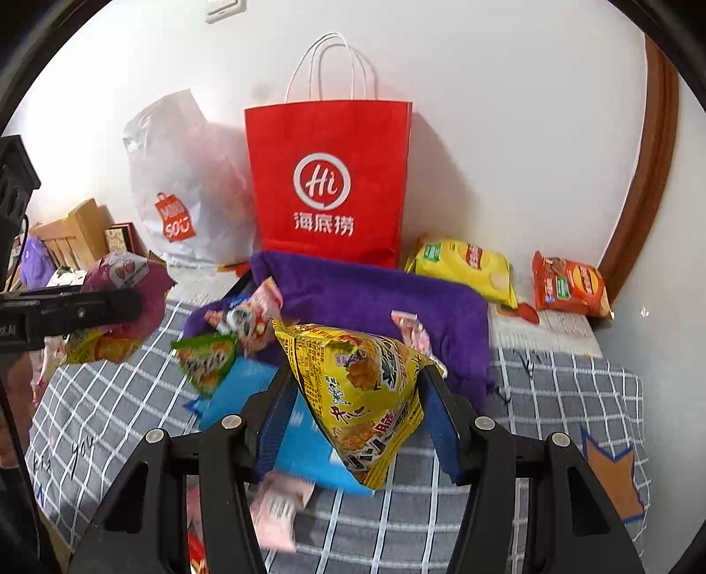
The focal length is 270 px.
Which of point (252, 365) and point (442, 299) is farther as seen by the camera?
point (442, 299)

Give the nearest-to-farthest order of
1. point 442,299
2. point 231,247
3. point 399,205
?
point 399,205, point 442,299, point 231,247

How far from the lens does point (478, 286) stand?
0.389m

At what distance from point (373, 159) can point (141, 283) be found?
295 mm

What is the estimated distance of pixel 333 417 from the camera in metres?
0.089

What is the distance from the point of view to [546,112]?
27.8 cm

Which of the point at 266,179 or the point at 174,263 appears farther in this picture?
the point at 174,263

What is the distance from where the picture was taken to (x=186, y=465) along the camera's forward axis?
0.058m

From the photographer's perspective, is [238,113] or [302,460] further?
[238,113]

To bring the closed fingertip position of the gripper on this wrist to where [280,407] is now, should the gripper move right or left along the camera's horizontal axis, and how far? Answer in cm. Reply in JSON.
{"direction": "left", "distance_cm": 2.9}

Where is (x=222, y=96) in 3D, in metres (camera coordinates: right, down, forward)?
(-0.253, -0.378, 0.348)

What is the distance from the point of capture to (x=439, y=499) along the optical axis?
19.1cm

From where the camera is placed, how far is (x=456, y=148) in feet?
1.213

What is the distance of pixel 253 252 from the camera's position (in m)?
0.462

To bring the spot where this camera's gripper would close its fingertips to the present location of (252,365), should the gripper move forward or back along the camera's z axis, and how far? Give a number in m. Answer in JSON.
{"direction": "forward", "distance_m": 0.106}

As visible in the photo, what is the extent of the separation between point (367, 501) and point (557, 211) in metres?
0.534

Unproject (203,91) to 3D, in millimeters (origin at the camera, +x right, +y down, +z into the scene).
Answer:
(-299, -401, 339)

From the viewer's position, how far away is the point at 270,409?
0.268ft

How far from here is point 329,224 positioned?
390 millimetres

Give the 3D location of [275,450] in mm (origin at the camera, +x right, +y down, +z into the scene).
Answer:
(-28, 50, 78)

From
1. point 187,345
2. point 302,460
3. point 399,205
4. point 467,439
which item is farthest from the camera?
point 399,205

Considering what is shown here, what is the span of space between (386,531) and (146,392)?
0.313m

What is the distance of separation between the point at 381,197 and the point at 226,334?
254 millimetres

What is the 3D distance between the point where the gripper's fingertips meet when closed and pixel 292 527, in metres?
0.158

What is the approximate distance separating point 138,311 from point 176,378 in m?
0.217

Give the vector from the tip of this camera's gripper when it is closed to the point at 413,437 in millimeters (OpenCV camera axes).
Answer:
(53, 99, 113)

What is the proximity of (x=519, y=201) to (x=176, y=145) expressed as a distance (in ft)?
1.867
